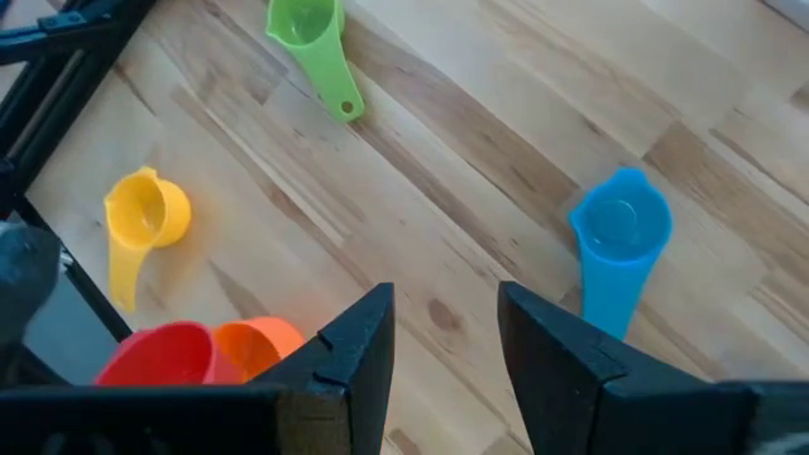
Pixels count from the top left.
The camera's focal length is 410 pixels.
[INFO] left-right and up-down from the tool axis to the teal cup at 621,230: Right 5.7 in, then down 2.1 in.
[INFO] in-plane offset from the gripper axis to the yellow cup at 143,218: Left 11.2 in, then down 3.1 in.
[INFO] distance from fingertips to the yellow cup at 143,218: 16.3 in.
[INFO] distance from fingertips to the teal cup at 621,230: 9.6 in.
